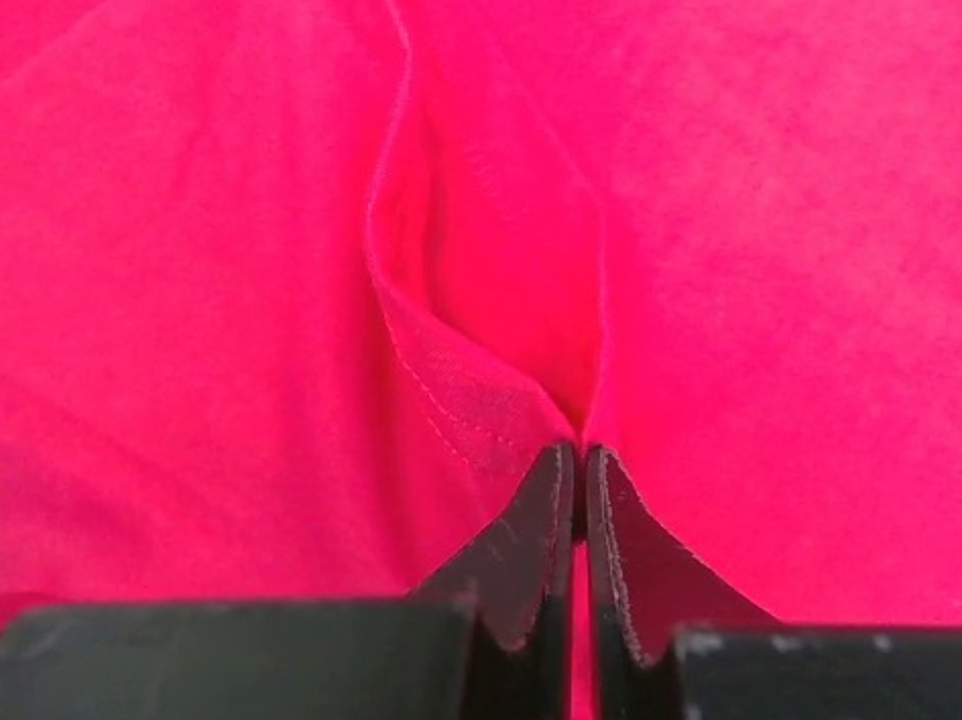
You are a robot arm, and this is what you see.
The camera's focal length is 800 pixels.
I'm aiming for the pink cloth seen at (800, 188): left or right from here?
Right.
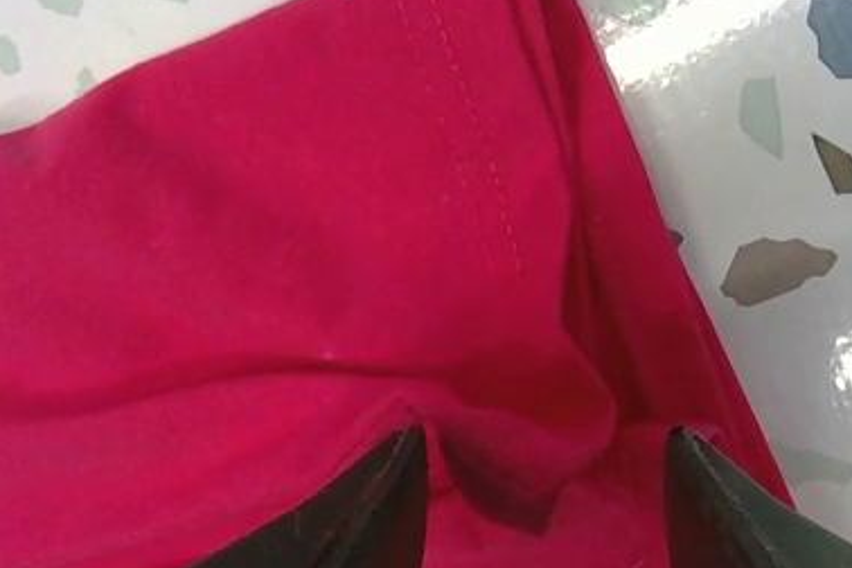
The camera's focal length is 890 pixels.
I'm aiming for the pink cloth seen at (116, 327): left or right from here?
Left.
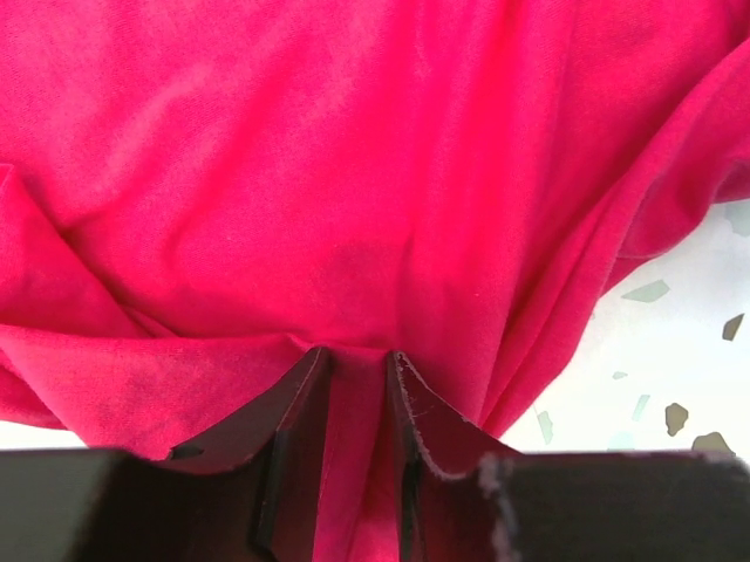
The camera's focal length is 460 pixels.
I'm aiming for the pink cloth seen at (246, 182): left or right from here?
Left.
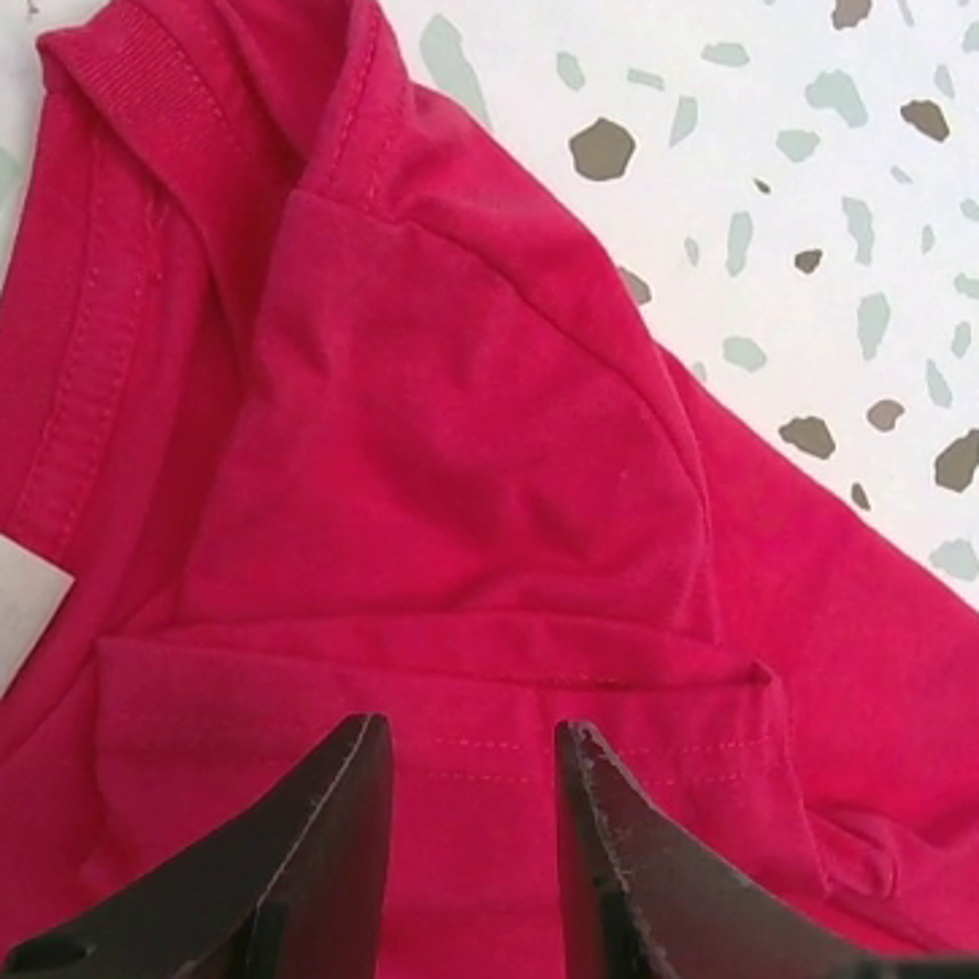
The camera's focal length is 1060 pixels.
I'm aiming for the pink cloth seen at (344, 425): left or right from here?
Left.
